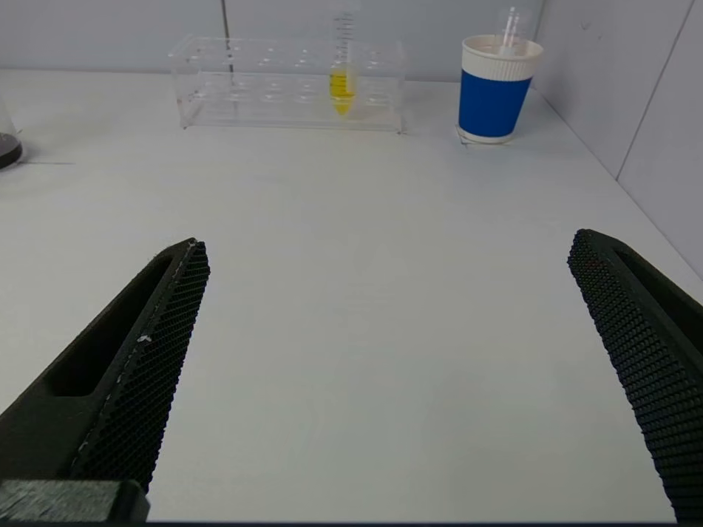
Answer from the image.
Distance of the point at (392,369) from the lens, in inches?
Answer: Around 10.5 in.
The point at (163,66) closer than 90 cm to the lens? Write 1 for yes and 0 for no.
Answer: 1
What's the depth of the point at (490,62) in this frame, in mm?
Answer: The point at (490,62) sits about 444 mm away.
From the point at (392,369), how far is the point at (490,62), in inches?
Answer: The distance is about 12.6 in.
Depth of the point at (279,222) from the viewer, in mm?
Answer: Roughly 378 mm from the viewpoint.
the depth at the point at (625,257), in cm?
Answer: It's about 10.6 cm away.
